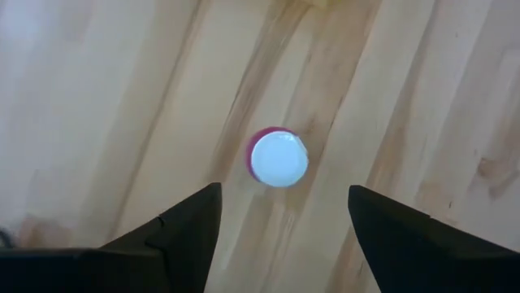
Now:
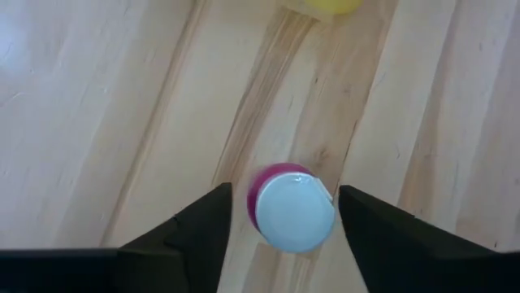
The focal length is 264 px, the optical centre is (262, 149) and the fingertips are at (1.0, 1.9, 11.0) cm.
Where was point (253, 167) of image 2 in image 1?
[252, 131]
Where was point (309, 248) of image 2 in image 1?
[291, 185]
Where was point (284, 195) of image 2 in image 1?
[272, 146]
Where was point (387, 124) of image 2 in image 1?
[368, 99]
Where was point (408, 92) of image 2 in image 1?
[388, 72]
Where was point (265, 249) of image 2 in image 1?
[259, 200]
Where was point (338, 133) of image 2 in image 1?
[326, 105]
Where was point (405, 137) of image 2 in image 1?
[383, 112]
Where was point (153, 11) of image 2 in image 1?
out of view
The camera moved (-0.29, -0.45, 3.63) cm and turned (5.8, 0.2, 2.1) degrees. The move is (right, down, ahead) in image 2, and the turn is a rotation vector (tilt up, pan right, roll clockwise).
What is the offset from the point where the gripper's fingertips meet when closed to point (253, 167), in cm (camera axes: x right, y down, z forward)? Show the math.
Same point in image 1: (252, 131)
Lens distortion: small
Corrected for the turn = (252, 131) rotated by (-5.8, -0.2, -2.1) degrees = (251, 158)
Shift in y = 158 - 167 = -9 px, too small to triangulate
Depth by eye ~ 18.6 cm
Right of the camera = (x - centre x) * depth / focal length = (253 - 262) * 18.6 / 264 = -0.6 cm
Down from the camera = (y - centre y) * depth / focal length = (167 - 149) * 18.6 / 264 = 1.3 cm
Offset = (right, down, depth) - fingertips = (-0.6, 1.3, 18.6) - (1.0, 1.9, 11.0) = (-1.6, -0.6, 7.6) cm
Would closing now pinch that exact spot? no
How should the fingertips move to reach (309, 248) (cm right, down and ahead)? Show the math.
Same point in image 1: (291, 185)
Lens distortion: small
Corrected for the turn = (291, 185) rotated by (-5.8, -0.2, -2.1) degrees = (292, 212)
Shift in y = 212 - 248 = -36 px
Pixels from centre = 212 - 149 = 63 px
Depth = (focal length * move down - pixels from centre * move ahead) / shift = (264 * (-0.45) - 63 * 3.63) / (-36) = (-118.8 - 228.69) / (-36) = -347.49 / (-36) = 9.7 cm
Right of the camera = (x - centre x) * depth / focal length = (309 - 262) * 9.7 / 264 = 1.7 cm
Down from the camera = (y - centre y) * depth / focal length = (248 - 149) * 9.7 / 264 = 3.6 cm
Offset = (right, down, depth) - fingertips = (1.7, 3.6, 9.7) - (1.0, 1.9, 11.0) = (0.7, 1.7, -1.3) cm
Would closing now pinch that exact spot? maybe
